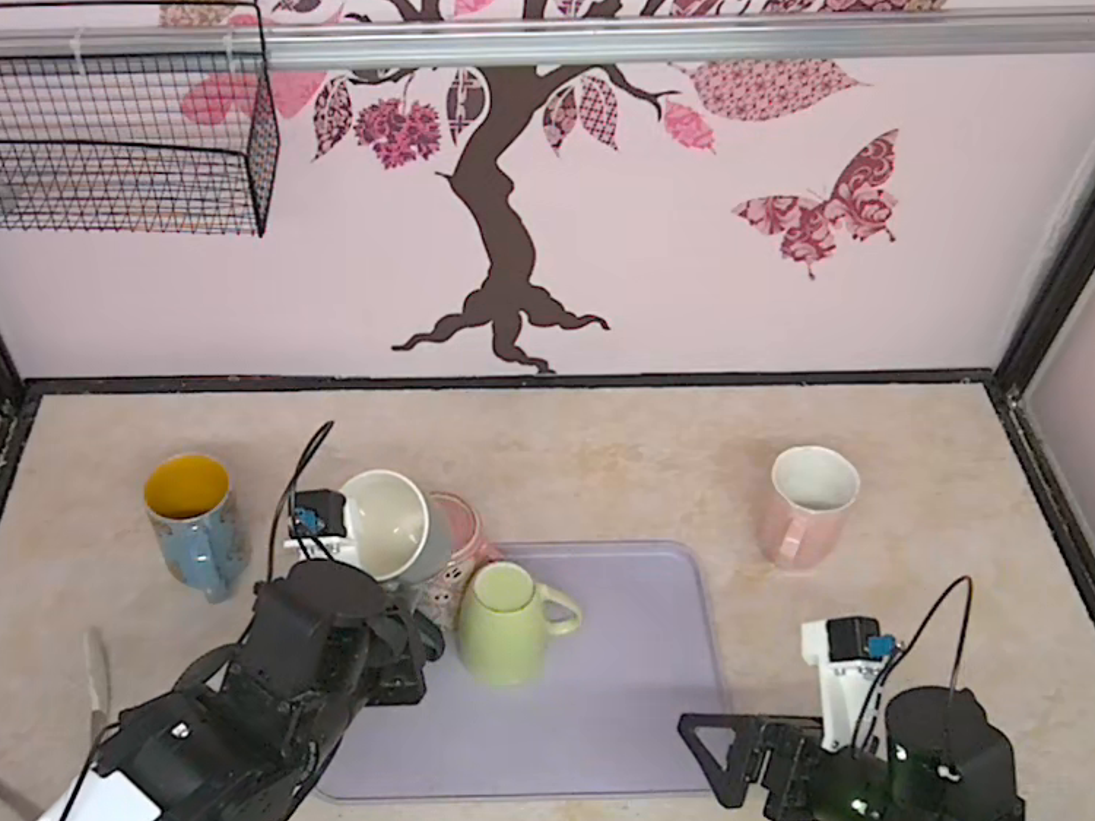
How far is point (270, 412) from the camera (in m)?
1.228
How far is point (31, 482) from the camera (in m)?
1.168
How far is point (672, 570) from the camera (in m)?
1.073
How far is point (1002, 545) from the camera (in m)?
1.094
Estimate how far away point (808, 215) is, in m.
1.138
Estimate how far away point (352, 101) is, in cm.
101.3
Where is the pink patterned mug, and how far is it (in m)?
(802, 516), 0.987 m
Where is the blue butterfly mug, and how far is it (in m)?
(199, 529), 0.984 m
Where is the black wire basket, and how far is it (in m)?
(59, 119), 0.964 m
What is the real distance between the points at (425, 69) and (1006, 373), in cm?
76.7
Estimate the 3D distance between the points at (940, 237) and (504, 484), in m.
0.550
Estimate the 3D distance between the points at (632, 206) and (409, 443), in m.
0.353
